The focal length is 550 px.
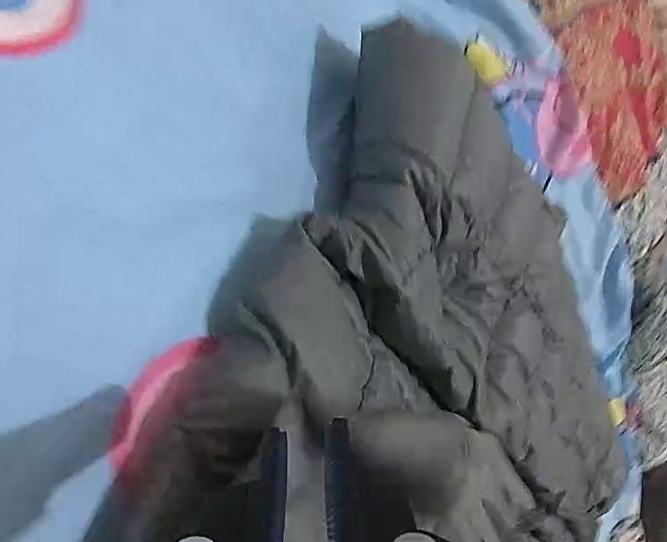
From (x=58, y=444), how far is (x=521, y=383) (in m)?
0.25

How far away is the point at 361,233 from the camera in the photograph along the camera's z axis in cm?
21.3

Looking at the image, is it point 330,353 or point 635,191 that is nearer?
point 330,353

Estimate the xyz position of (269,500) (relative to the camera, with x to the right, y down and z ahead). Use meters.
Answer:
(-0.011, 0.041, 0.092)

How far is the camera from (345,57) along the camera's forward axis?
319 mm

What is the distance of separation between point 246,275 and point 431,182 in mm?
97

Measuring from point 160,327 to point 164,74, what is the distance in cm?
9.9

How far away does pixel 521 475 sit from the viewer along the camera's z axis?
0.31 meters

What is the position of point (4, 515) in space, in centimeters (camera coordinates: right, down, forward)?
(-8.5, 6.2, 11.5)

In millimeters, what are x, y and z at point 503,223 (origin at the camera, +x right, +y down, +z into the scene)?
(95, -27, 299)

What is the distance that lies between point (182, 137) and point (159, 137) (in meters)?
0.01

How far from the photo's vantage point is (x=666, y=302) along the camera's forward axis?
68.2 centimetres

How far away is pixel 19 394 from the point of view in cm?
12.8

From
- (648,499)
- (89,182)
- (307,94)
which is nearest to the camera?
(89,182)

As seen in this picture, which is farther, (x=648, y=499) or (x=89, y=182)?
(x=648, y=499)

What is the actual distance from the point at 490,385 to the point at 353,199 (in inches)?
4.97

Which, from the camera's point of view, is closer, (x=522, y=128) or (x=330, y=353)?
(x=330, y=353)

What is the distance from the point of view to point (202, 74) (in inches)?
8.53

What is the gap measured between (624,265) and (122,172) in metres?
0.62

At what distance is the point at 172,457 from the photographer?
0.15m

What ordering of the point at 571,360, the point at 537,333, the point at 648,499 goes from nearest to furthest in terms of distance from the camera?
the point at 537,333, the point at 571,360, the point at 648,499

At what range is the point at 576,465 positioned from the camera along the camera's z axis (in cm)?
38.1

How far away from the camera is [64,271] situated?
5.84 inches
